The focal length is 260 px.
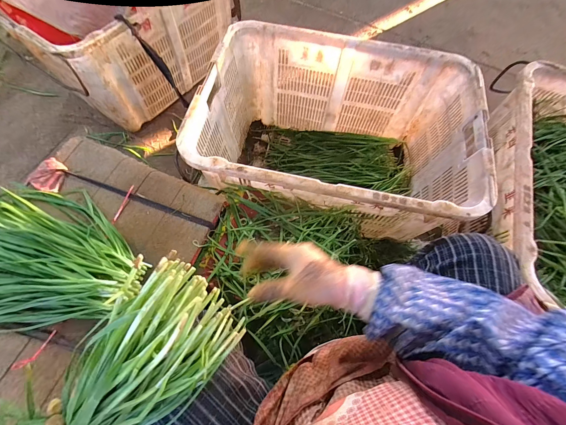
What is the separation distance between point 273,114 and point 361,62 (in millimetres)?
363

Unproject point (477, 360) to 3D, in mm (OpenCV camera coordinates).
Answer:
(195, 148, 262)

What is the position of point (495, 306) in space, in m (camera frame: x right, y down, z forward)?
(0.224, 0.099, 0.276)

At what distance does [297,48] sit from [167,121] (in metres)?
0.574

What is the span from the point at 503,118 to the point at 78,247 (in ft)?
3.571

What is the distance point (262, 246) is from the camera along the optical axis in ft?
1.172

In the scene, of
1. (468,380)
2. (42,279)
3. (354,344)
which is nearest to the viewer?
(468,380)

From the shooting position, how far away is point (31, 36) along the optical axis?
659mm

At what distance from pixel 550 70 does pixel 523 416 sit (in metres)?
0.959

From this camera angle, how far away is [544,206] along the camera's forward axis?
0.654 meters

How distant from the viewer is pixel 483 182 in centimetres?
56.6

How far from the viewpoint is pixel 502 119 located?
0.757 m

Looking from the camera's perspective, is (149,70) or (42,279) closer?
(42,279)

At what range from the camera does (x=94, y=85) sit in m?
0.772

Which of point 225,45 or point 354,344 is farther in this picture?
point 225,45

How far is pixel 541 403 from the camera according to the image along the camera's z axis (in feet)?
0.559

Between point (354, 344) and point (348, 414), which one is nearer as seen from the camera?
point (348, 414)

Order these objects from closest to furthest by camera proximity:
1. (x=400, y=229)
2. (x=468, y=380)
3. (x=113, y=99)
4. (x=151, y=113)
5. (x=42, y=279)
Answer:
(x=468, y=380), (x=42, y=279), (x=400, y=229), (x=113, y=99), (x=151, y=113)

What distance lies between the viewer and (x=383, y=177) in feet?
2.954

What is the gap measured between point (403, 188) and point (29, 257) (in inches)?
38.06

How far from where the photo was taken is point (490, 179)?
1.853ft

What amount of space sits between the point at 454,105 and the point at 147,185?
33.17 inches

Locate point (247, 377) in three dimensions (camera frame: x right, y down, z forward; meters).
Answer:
(-0.048, 0.225, 0.359)
